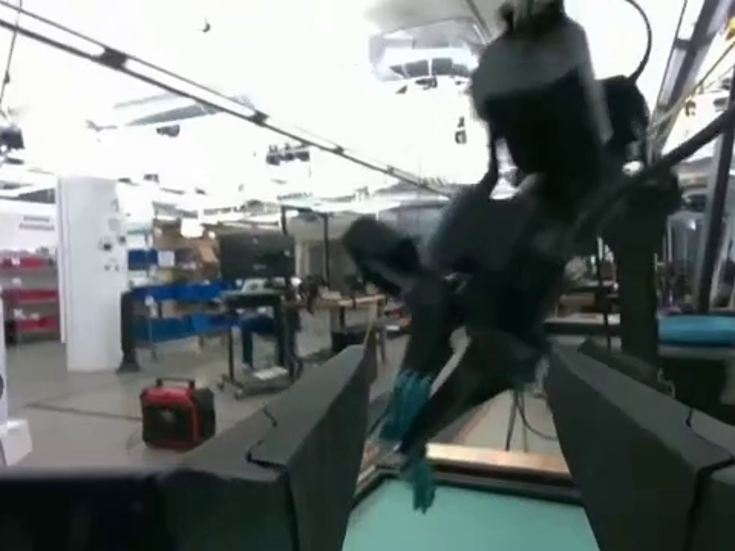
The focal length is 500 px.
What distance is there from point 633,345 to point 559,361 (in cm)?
50.7

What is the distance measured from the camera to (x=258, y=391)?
401.4 cm

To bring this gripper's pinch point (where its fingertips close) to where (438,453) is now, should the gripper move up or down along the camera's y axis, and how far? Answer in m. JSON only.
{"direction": "down", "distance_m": 0.280}

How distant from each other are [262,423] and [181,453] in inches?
127.40

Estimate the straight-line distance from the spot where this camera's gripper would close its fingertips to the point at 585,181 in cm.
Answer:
16.0

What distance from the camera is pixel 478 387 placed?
0.247 m

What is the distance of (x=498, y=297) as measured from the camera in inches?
8.83

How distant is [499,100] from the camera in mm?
234

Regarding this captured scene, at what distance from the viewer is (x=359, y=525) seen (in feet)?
2.081

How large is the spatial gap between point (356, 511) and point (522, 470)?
0.254m

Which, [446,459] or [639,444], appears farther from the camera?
[446,459]

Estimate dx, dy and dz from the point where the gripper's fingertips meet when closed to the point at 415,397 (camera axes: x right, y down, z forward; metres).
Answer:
(0.004, 0.042, 0.143)

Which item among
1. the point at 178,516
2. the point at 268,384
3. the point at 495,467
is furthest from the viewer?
the point at 268,384

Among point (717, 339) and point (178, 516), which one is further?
point (717, 339)

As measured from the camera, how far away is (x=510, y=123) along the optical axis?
233mm

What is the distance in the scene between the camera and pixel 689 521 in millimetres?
56

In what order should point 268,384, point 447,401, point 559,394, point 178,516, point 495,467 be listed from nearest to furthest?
point 178,516 < point 559,394 < point 447,401 < point 495,467 < point 268,384

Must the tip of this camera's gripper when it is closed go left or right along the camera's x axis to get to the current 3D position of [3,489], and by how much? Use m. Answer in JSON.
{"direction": "left", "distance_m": 0.046}

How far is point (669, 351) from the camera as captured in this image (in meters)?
0.914

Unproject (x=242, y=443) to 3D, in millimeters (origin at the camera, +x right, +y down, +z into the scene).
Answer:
(-16, 22, 65)

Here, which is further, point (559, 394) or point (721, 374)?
point (721, 374)

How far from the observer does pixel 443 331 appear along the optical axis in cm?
24.3

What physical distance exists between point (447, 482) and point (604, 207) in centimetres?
59.6

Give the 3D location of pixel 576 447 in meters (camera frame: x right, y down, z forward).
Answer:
(0.038, 0.032, 0.087)

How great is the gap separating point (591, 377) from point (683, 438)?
23 millimetres

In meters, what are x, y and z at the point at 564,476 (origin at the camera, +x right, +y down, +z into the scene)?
(0.282, 0.289, 0.681)

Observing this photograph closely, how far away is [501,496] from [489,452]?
0.140 metres
